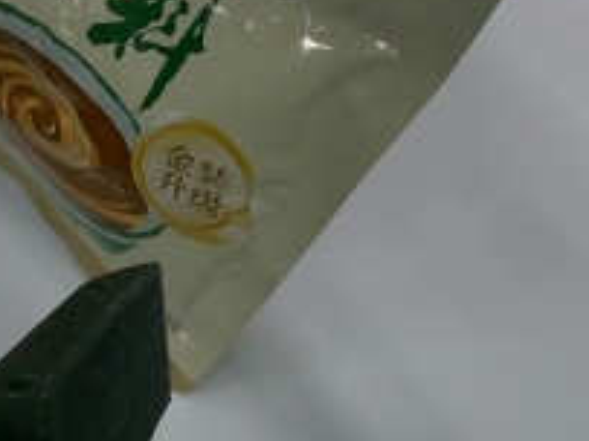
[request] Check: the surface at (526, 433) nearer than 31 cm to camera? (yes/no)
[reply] yes
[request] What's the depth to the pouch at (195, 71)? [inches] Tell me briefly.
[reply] The depth of the pouch at (195, 71) is 5.6 in.
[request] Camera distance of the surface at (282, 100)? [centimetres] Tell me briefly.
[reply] The estimated depth of the surface at (282, 100) from the camera is 13.5 cm.
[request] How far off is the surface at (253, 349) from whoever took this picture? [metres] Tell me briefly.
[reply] The distance between the lens and the surface at (253, 349) is 0.179 m.
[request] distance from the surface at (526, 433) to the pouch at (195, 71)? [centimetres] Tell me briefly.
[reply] As the crow flies, the surface at (526, 433) to the pouch at (195, 71) is 13.1 cm.
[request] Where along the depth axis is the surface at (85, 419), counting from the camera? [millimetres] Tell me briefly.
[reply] The depth of the surface at (85, 419) is 72 mm.
